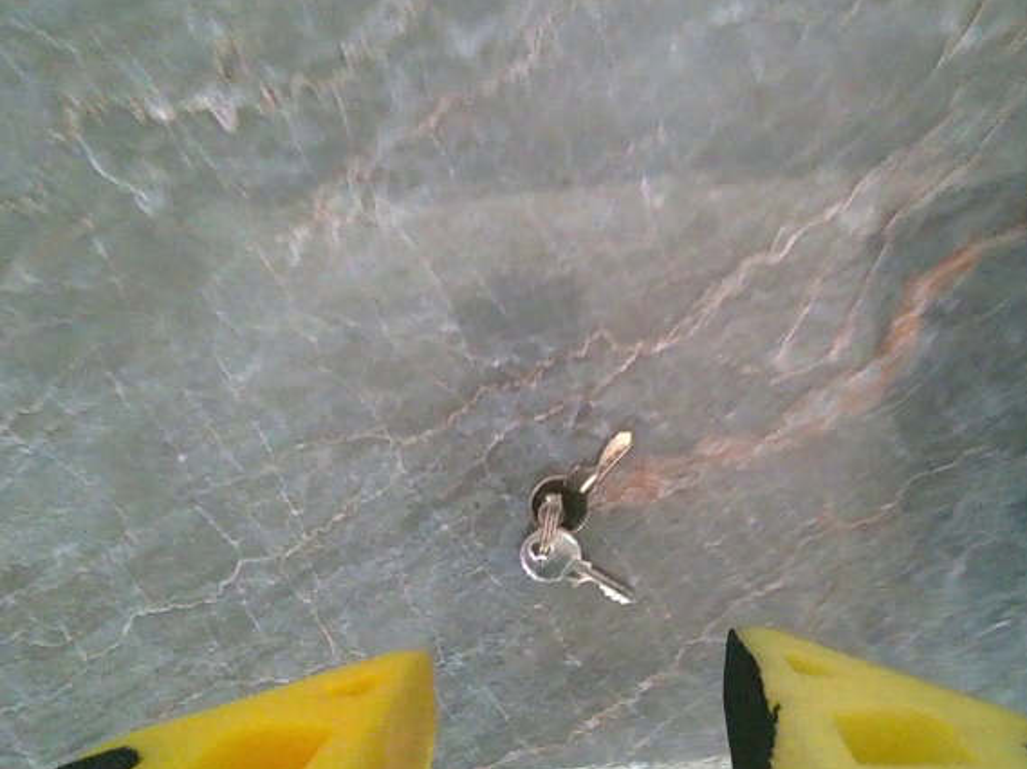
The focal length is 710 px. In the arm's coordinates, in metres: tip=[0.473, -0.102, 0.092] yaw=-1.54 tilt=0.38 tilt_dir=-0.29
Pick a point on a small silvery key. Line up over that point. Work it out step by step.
Small silvery key: at (555, 553)
Going straight down, the gripper lands at: (542, 523)
Gap right in the picture ~ 0.003 m
Gap up in the picture ~ -0.008 m
Picture right, in the arm's axes = (cos(yaw), sin(yaw)) = (cos(-1.54), sin(-1.54)) = (0.031, -1.000)
Picture up, in the arm's axes = (-sin(yaw), cos(yaw)) = (1.000, 0.031)
Move = gap right * picture right + gap up * picture up = 0.003 * (0.031, -1.000) + (-0.008) * (1.000, 0.031) = (-0.008, -0.003) m
New position = tip + move = (0.473, -0.102) + (-0.008, -0.003) = (0.465, -0.105) m
Length of the move = sqrt((-0.008)**2 + (-0.003)**2) = 0.009 m
Lined up to begin with (within 0.02 m)? 0.009 < 0.02, so yes
